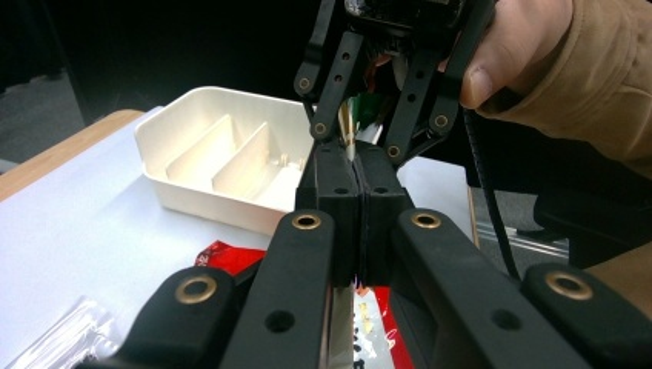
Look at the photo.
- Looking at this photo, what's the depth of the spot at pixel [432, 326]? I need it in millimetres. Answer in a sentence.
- The spot at pixel [432, 326] sits 66 mm from the camera.
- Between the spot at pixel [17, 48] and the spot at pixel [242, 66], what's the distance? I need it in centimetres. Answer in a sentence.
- The spot at pixel [17, 48] and the spot at pixel [242, 66] are 184.1 cm apart.
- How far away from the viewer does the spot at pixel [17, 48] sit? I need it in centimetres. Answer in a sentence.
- Seen from the camera, the spot at pixel [17, 48] lies at a depth of 194.0 cm.
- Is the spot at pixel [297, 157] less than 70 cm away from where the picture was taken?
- yes
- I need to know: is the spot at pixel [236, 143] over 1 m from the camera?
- no
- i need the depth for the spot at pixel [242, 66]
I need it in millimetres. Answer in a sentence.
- The spot at pixel [242, 66] appears at a camera distance of 1030 mm.
